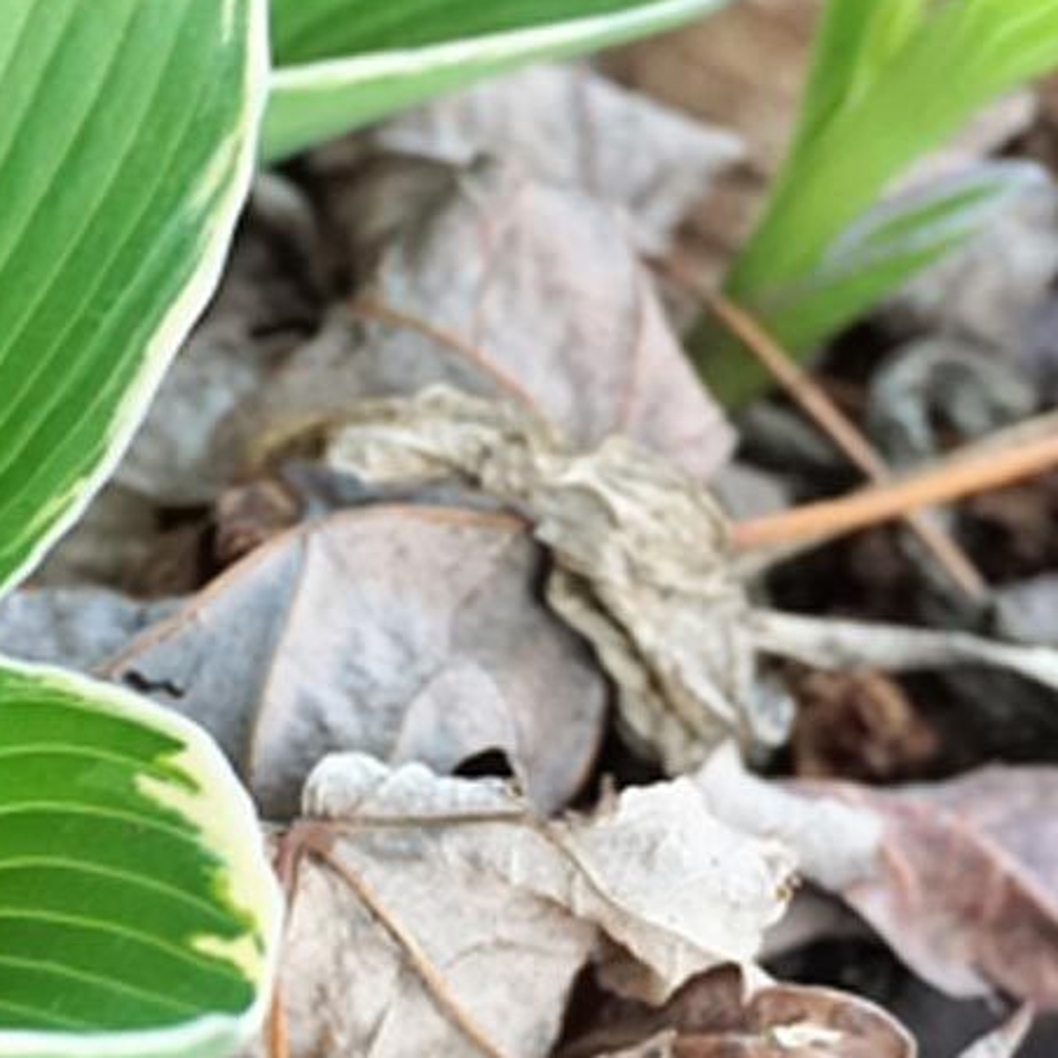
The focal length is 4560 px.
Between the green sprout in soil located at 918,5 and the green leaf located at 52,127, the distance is 0.12 metres.
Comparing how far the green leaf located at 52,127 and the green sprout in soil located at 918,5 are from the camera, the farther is the green sprout in soil.
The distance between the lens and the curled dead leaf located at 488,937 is 0.42 metres.
